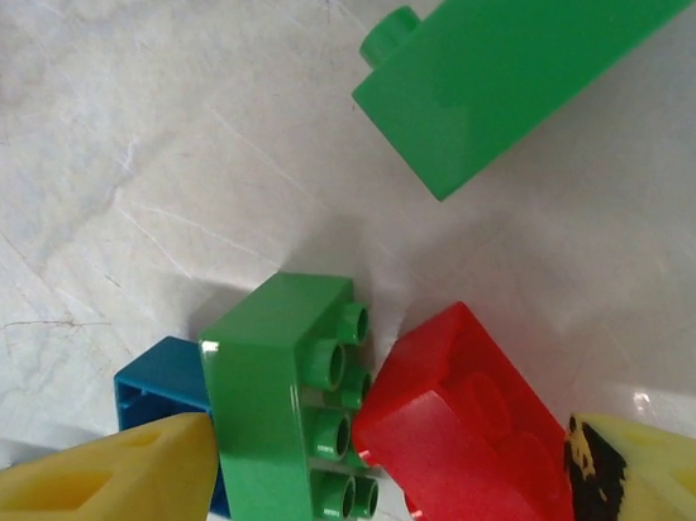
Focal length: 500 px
**In image coordinates, is the end effector's position right of the green lego located at <537, 19>? Yes or no?**
no

**Which way does the red lego located at <451, 420> have to go in the picture to reach the green lego located at <537, 19>? Up or down?**
up

